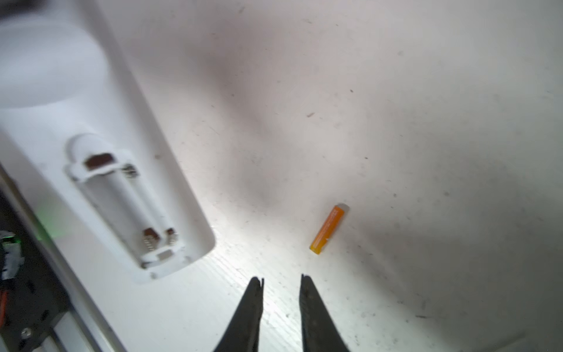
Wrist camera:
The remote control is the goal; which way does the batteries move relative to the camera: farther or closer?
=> closer
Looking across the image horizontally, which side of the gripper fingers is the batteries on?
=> right
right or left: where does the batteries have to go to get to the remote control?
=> left
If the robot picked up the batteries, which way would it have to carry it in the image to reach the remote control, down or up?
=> up
